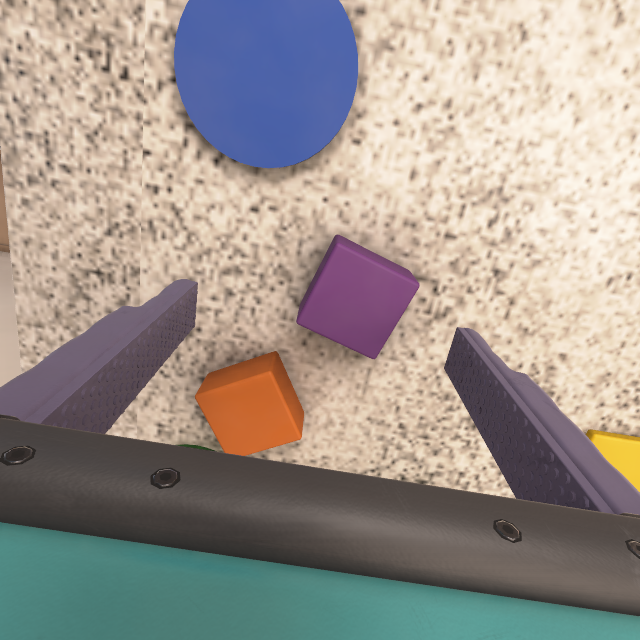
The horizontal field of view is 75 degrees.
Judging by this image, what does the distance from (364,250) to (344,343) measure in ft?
0.17

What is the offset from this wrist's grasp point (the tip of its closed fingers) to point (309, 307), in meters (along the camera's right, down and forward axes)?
(-0.008, -0.010, 0.013)

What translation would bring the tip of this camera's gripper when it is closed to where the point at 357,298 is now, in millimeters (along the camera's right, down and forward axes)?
(17, -15, 11)

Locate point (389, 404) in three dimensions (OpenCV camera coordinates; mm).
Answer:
(46, 56, 276)

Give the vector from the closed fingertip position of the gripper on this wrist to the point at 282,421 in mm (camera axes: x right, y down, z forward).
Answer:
(-25, 58, 39)

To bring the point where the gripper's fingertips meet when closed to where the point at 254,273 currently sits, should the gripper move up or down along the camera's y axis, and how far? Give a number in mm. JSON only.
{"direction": "up", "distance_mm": 31}

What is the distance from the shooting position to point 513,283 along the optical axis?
0.804 feet

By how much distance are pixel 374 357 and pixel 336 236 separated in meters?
0.07

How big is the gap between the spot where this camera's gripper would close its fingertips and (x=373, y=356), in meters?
0.04

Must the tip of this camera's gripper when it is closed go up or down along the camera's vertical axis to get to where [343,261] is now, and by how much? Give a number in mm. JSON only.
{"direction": "up", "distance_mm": 33}

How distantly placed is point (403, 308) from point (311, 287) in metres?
0.05

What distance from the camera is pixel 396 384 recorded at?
271 millimetres

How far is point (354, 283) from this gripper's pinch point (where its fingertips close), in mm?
28

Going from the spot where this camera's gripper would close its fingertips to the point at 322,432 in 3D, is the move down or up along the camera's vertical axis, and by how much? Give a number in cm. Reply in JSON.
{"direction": "down", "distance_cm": 7.4}

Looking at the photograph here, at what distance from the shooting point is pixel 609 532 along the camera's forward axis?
7.5 centimetres

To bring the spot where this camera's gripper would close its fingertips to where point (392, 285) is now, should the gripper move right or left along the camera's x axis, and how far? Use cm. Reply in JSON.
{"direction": "right", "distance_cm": 3.5}

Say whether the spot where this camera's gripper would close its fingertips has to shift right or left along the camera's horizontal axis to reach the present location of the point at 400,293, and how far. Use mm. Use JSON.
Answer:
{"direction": "right", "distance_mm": 40}

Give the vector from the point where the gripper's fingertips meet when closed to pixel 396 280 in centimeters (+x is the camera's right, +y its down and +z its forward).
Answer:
(3.7, -2.4, 0.7)

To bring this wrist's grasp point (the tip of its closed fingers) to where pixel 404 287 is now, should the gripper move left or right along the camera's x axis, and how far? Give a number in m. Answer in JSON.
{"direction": "right", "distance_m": 0.042}

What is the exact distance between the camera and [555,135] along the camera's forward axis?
0.22m
